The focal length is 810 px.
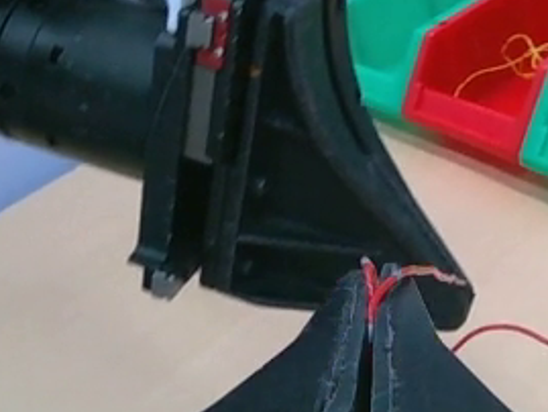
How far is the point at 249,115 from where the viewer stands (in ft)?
0.776

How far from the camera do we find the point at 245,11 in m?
0.218

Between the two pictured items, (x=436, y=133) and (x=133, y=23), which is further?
(x=436, y=133)

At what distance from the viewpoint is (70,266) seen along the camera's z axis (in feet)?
2.056

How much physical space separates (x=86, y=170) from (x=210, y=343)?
0.291 m

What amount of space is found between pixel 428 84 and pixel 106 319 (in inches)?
11.20

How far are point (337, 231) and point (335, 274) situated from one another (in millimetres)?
16

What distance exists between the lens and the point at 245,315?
523 mm

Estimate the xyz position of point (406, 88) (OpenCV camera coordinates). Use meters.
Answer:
(0.101, -0.089, 0.604)

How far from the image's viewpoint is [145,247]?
25.2 centimetres

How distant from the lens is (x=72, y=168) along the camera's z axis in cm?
80.3

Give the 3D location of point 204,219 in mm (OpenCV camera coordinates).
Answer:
(-21, 4, 260)

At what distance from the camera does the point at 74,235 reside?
26.02 inches

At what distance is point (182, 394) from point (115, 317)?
0.331ft

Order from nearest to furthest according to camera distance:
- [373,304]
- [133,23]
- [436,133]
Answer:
[373,304], [133,23], [436,133]

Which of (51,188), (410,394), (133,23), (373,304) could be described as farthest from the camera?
(51,188)

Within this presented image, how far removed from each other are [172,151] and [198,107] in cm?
1.6

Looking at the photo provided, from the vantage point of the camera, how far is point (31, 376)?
53.8cm

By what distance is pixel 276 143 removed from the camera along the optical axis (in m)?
0.245

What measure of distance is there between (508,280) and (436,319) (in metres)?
0.224

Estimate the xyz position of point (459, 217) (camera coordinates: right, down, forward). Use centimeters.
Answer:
(12.6, 0.8, 53.5)

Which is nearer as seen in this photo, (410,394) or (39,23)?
(410,394)

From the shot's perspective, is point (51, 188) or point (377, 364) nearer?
point (377, 364)
